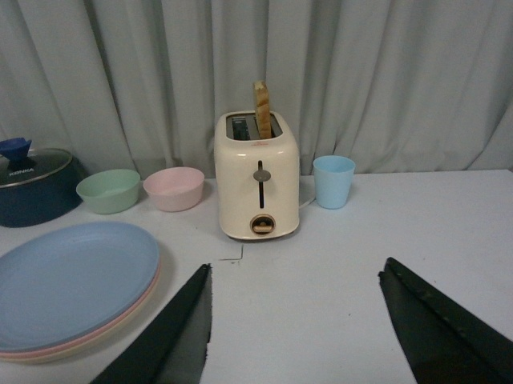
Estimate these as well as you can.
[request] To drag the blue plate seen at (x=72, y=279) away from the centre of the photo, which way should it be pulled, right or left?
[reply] left
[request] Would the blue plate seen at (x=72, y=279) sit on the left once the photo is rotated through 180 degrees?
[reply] no
